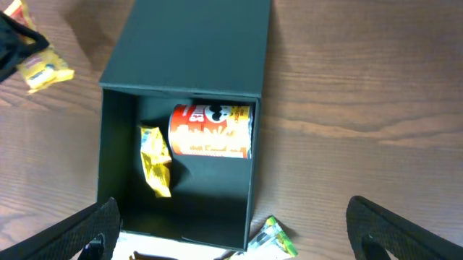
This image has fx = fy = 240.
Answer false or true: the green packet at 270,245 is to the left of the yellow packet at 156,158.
False.

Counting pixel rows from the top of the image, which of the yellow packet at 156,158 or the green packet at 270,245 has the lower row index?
The yellow packet.

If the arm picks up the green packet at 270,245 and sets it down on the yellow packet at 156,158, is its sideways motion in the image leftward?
Yes.

